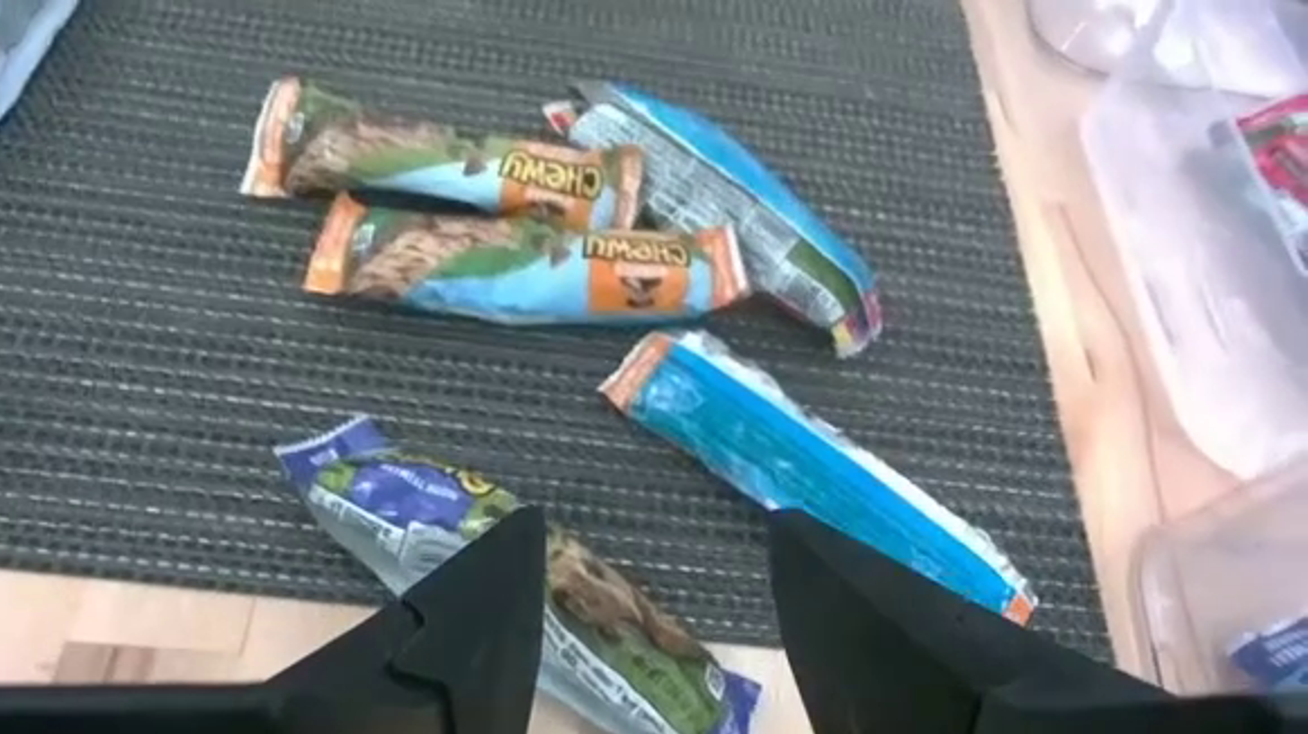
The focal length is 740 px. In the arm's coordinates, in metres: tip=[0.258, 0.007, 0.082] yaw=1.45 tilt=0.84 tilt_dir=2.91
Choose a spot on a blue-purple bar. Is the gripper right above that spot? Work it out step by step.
Blue-purple bar: at (620, 633)
Where the gripper would land: (599, 627)
Error right in the picture: about 0.005 m
Error up in the picture: about -0.001 m
Picture right, in the arm's axes = (cos(yaw), sin(yaw)) = (cos(1.45), sin(1.45)) = (0.121, 0.993)
Picture up, in the arm's axes = (-sin(yaw), cos(yaw)) = (-0.993, 0.121)
Move = error right * picture right + error up * picture up = 0.005 * (0.121, 0.993) + (-0.001) * (-0.993, 0.121) = (0.002, 0.005) m
Target = tip + move = (0.258, 0.007) + (0.002, 0.005) = (0.260, 0.012) m
Distance to move = sqrt(0.002^2 + 0.005^2) = 0.005 m
Lined up (within 0.02 m)? 0.005 < 0.02, so yes
